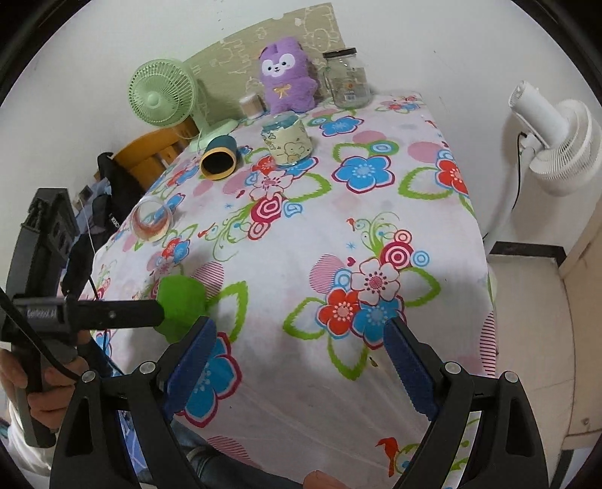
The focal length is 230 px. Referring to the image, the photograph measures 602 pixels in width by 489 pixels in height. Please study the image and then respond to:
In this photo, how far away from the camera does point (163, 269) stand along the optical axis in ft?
0.932

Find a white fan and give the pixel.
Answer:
[557,143]

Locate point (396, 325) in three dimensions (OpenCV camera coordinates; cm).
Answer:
(4.6, 3.2, 9.9)

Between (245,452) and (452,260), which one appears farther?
(452,260)

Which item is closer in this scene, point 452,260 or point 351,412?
point 351,412

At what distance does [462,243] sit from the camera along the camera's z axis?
6.68 inches

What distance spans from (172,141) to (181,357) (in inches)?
36.19

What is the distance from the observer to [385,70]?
16.35 inches

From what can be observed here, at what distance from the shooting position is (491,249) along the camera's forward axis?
673mm

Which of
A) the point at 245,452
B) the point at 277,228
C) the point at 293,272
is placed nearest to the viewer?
the point at 245,452

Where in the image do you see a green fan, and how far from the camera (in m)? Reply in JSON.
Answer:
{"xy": [164, 94], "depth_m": 0.393}

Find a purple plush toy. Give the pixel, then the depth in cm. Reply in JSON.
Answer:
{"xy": [287, 77], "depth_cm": 42.5}

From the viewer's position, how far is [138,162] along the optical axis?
2.731ft

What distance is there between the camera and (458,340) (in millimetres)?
128

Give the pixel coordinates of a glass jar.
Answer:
[346, 77]

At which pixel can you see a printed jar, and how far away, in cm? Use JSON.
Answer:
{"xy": [288, 141], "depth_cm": 29.5}

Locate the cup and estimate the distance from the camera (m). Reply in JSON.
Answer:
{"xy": [181, 301], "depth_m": 0.185}

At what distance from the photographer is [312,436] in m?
0.122

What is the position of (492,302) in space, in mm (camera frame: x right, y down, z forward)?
(155, 37, 135)

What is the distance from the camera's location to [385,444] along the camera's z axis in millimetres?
104

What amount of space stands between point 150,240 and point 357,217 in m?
0.323

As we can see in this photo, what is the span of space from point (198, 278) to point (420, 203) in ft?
0.844

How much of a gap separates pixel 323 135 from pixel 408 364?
0.385 meters
